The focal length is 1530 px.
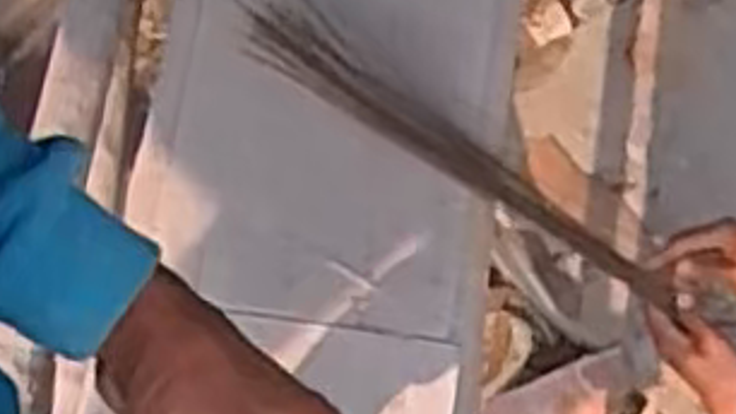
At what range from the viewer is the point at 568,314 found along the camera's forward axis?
281.8 cm

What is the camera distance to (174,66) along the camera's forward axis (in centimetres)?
148.0

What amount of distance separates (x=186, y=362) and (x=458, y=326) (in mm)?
896

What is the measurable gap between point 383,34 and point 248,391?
1.079 m

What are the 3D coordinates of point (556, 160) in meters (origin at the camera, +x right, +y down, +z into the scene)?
(0.353, -0.088, 2.854)

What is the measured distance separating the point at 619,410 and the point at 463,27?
1264 millimetres

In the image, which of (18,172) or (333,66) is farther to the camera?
(333,66)

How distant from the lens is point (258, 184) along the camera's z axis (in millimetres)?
1438

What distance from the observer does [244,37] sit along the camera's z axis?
1461 millimetres

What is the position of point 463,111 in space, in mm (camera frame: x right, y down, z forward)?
(101, -101, 1620)

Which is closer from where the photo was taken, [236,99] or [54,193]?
[54,193]

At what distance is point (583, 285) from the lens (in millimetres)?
2780

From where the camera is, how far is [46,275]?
524 millimetres

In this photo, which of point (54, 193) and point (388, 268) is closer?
point (54, 193)

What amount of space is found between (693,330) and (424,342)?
28.2cm

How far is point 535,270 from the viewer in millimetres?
2836

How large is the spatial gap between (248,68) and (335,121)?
0.096 meters

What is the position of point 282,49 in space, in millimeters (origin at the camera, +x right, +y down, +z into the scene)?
(-81, -150, 1463)

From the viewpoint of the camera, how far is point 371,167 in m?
1.442

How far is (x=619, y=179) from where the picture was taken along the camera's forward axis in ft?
9.131

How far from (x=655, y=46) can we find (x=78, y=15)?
57.99 inches
